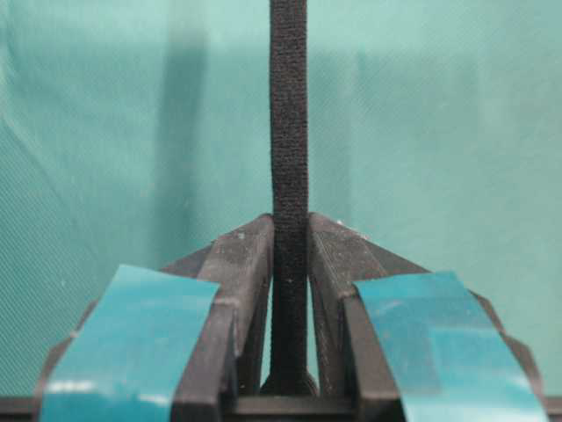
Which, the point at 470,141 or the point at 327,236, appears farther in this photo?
the point at 470,141

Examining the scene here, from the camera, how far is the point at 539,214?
203 mm

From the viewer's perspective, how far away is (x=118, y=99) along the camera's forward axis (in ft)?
0.701

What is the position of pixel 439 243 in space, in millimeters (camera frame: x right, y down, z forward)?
(61, 13, 204)

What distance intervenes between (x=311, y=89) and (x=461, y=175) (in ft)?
0.211

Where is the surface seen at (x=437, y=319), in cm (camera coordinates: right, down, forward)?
(2.3, 1.6, 7.7)

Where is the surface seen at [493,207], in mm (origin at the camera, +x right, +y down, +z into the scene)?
(81, 0, 204)

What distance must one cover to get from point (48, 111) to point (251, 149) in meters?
0.080

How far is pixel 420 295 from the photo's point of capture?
0.275 ft

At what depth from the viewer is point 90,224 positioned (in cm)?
21.0

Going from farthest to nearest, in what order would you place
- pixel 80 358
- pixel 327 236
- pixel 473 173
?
pixel 473 173 > pixel 327 236 > pixel 80 358

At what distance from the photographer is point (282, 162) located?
0.465 ft

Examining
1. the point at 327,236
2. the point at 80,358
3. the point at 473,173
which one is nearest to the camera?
the point at 80,358

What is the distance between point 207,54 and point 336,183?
7.0 centimetres

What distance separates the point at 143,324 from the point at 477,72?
175 millimetres

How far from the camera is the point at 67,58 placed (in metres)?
0.215

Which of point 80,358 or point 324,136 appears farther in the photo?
point 324,136

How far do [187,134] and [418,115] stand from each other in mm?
87

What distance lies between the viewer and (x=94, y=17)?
0.216 m

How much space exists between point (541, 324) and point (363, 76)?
0.111 metres

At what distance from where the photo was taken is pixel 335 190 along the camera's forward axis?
0.208 meters

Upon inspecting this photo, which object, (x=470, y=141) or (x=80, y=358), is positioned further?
(x=470, y=141)

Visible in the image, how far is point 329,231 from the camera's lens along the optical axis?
0.123 m
